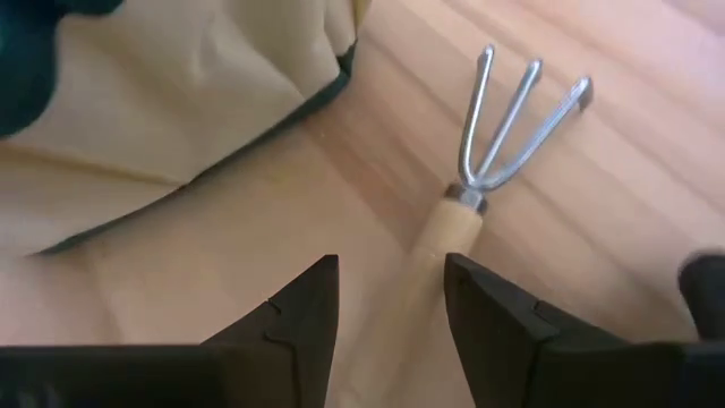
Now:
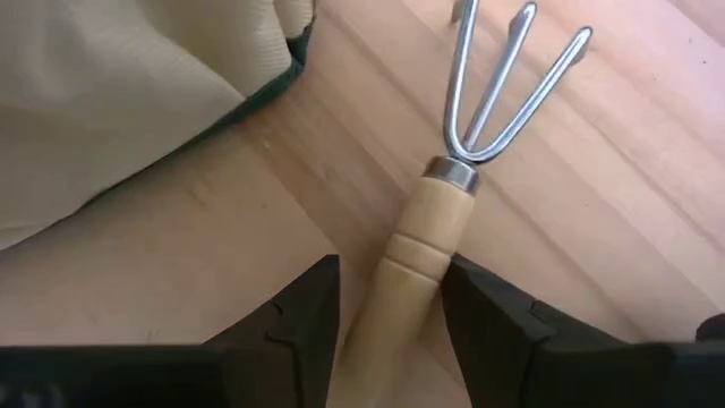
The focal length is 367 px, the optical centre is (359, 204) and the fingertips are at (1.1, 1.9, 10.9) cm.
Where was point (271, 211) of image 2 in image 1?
[329, 197]
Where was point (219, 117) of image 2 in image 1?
[285, 115]
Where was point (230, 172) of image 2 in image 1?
[298, 162]
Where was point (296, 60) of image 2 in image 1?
[344, 73]
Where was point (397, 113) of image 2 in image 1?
[433, 120]
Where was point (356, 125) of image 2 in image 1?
[398, 126]
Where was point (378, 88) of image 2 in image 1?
[416, 98]
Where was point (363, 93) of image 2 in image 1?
[402, 101]
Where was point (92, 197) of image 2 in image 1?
[199, 174]
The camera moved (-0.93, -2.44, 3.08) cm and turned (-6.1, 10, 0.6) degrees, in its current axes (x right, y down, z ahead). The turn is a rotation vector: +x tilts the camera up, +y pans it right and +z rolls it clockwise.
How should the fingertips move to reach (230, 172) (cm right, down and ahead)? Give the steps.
In image 1: (298, 162)
Lens distortion: small
With the camera's turn undone = (298, 162) rotated by (6.1, -10, -0.6) degrees = (227, 120)
Parallax in y = 120 - 172 = -52 px
Pixels from centre = 120 - 204 = -84 px
Depth = (focal length * move down - pixels from centre * move ahead) / parallax = (367 * (-2.44) - (-84) * 3.08) / (-52) = (-895.48 - (-258.72)) / (-52) = -636.76 / (-52) = 12.2 cm
Right of the camera = (x - centre x) * depth / focal length = (230 - 359) * 12.2 / 367 = -4.3 cm
Down from the camera = (y - centre y) * depth / focal length = (172 - 204) * 12.2 / 367 = -1.1 cm
Offset = (right, down, depth) - fingertips = (-4.3, -1.1, 12.2) - (1.1, 1.9, 10.9) = (-5.4, -3.0, 1.3) cm
Between the fingers? no
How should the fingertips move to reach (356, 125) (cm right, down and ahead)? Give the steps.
In image 1: (398, 126)
Lens distortion: small
With the camera's turn undone = (398, 126) rotated by (6.1, -10, -0.6) degrees = (333, 84)
Parallax in y = 84 - 125 = -41 px
Pixels from centre = 84 - 204 = -120 px
Depth = (focal length * move down - pixels from centre * move ahead) / parallax = (367 * (-2.44) - (-120) * 3.08) / (-41) = (-895.48 - (-369.6)) / (-41) = -525.88 / (-41) = 12.8 cm
Right of the camera = (x - centre x) * depth / focal length = (356 - 359) * 12.8 / 367 = -0.1 cm
Down from the camera = (y - centre y) * depth / focal length = (125 - 204) * 12.8 / 367 = -2.8 cm
Offset = (right, down, depth) - fingertips = (-0.1, -2.8, 12.8) - (1.1, 1.9, 10.9) = (-1.2, -4.7, 1.9) cm
Between the fingers? no
